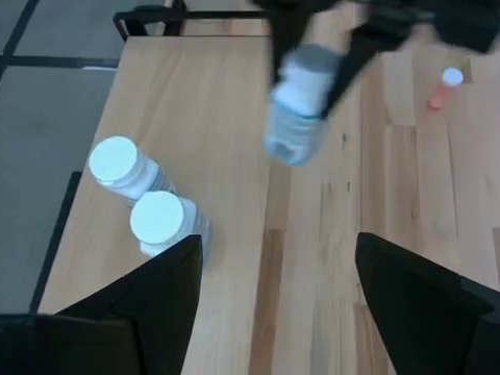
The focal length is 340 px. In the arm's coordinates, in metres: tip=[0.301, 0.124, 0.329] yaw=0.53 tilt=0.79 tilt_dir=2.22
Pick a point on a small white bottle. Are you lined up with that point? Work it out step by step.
Small white bottle: at (167, 218)
Where the gripper would land if lowered vertically: (289, 322)
Error right in the picture ~ -0.080 m
Error up in the picture ~ 0.054 m
Picture right, in the arm's axes = (cos(yaw), sin(yaw)) = (cos(0.53), sin(0.53)) = (0.863, 0.506)
Picture up, in the arm's axes = (-sin(yaw), cos(yaw)) = (-0.506, 0.863)
Move = error right * picture right + error up * picture up = -0.080 * (0.863, 0.506) + 0.054 * (-0.506, 0.863) = (-0.096, 0.006) m
Target = tip + move = (0.301, 0.124) + (-0.096, 0.006) = (0.205, 0.130) m
Distance to move = sqrt((-0.096)**2 + 0.006**2) = 0.096 m
Lined up (within 0.02 m)? 0.096 >= 0.02, so no
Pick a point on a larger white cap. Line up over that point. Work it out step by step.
Larger white cap: at (114, 156)
Where the gripper would land if lowered vertically: (289, 322)
Error right in the picture ~ -0.125 m
Error up in the picture ~ 0.102 m
Picture right, in the arm's axes = (cos(yaw), sin(yaw)) = (cos(0.53), sin(0.53)) = (0.863, 0.506)
Picture up, in the arm's axes = (-sin(yaw), cos(yaw)) = (-0.506, 0.863)
Move = error right * picture right + error up * picture up = -0.125 * (0.863, 0.506) + 0.102 * (-0.506, 0.863) = (-0.159, 0.025) m
Target = tip + move = (0.301, 0.124) + (-0.159, 0.025) = (0.142, 0.149) m
Distance to move = sqrt((-0.159)**2 + 0.025**2) = 0.161 m
Lined up before moving (within 0.02 m)? 0.161 >= 0.02, so no
